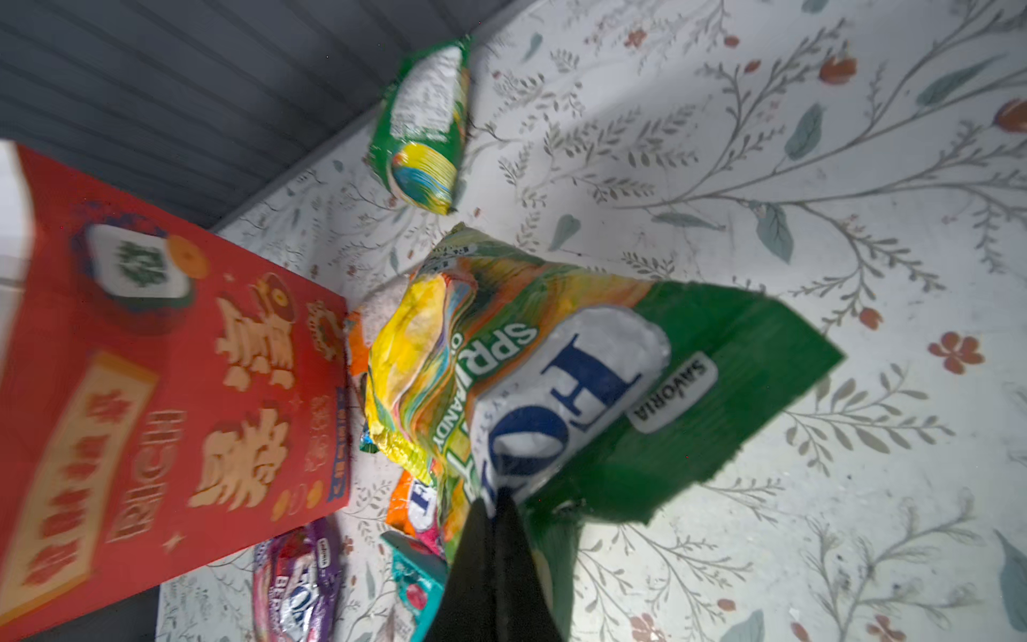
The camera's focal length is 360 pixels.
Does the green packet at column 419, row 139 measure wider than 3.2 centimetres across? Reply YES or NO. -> YES
